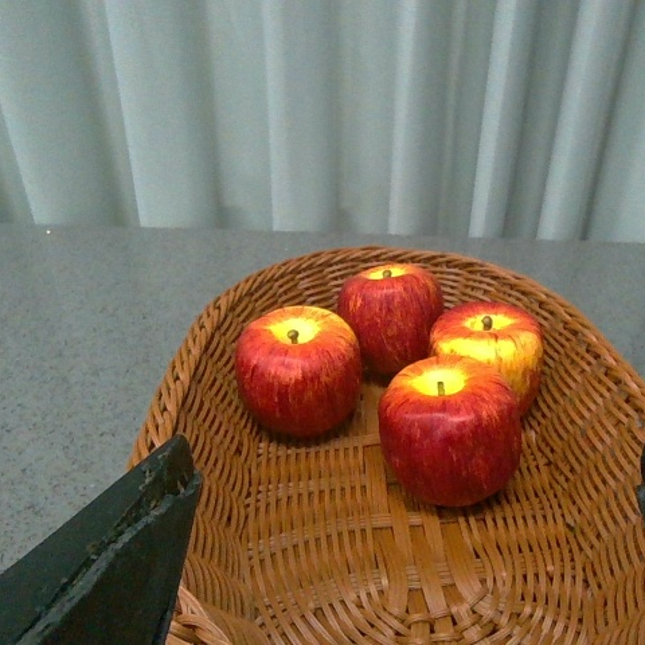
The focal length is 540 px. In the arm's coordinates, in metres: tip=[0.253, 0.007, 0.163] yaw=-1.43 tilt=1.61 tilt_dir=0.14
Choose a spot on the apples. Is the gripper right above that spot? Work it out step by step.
Apples: pixel (446, 426)
Where the gripper would land: below the picture
Error right in the picture: about 0.032 m
Error up in the picture: about 0.114 m
Picture right, in the arm's axes = (cos(yaw), sin(yaw)) = (cos(-1.43), sin(-1.43)) = (0.140, -0.990)
Picture up, in the arm's axes = (-sin(yaw), cos(yaw)) = (0.990, 0.140)
Move = error right * picture right + error up * picture up = 0.032 * (0.140, -0.990) + 0.114 * (0.990, 0.140) = (0.117, -0.016) m
Target = tip + move = (0.253, 0.007) + (0.117, -0.016) = (0.370, -0.009) m
Length of the move = sqrt(0.117^2 + (-0.016)^2) = 0.118 m
Lined up (within 0.02 m)? 0.118 >= 0.02, so no
